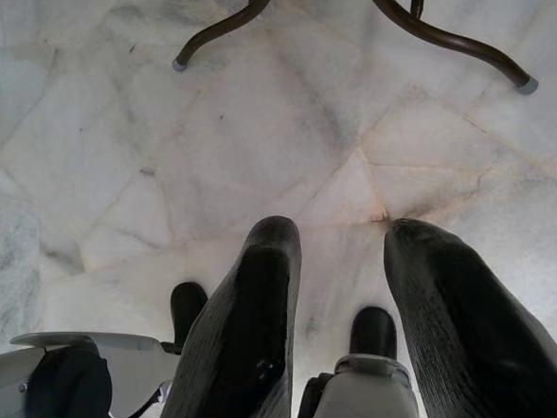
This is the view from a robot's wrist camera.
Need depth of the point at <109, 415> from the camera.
38.2 cm.
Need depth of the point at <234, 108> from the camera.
75.2 cm.
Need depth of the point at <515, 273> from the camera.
59.2 cm.
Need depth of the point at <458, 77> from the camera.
65.9 cm.
